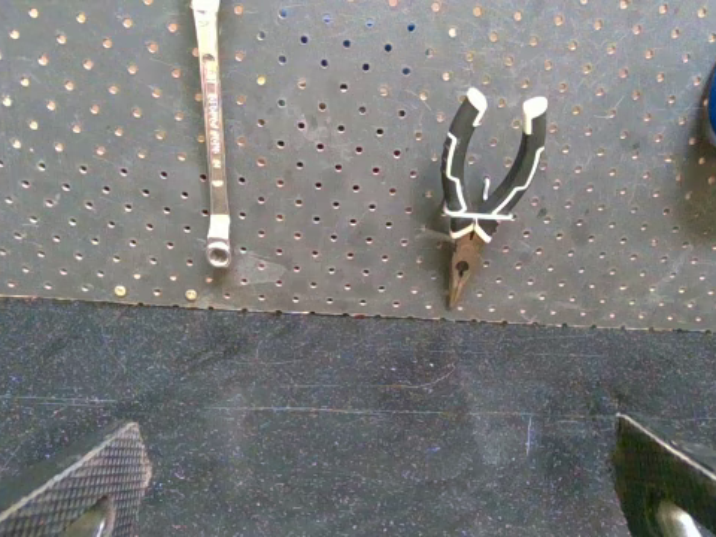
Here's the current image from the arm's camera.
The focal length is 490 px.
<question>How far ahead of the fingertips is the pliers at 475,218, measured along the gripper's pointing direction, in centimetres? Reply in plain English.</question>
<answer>Measured along the approach axis, the fingertips are short of the pliers at 475,218 by 22.8 cm.</answer>
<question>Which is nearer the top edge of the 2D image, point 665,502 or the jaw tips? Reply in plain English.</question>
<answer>The jaw tips are closer to the top edge than point 665,502.</answer>
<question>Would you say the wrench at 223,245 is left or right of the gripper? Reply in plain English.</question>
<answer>The wrench at 223,245 lies to the gripper's left.</answer>
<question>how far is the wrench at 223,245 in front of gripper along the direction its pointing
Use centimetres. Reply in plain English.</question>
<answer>Only counting the approach direction, the wrench at 223,245 is forward of the fingertip plane by 23.2 cm.</answer>
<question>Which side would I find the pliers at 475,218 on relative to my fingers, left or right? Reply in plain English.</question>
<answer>To center on the pliers at 475,218, the arm must translate right.</answer>
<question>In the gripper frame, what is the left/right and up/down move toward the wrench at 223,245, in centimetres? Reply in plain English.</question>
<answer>To line the gripper up with the wrench at 223,245 in its own frame, it should move 11.6 cm left and 6.1 cm down.</answer>
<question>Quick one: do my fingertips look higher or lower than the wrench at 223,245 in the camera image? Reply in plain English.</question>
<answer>In the camera image, the fingertips appear lower than the wrench at 223,245.</answer>
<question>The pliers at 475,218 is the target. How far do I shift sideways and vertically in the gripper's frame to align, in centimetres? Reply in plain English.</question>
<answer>The in-plane displacement from the gripper axis to the pliers at 475,218 amounts to 5.5 cm right and 3.6 cm down.</answer>
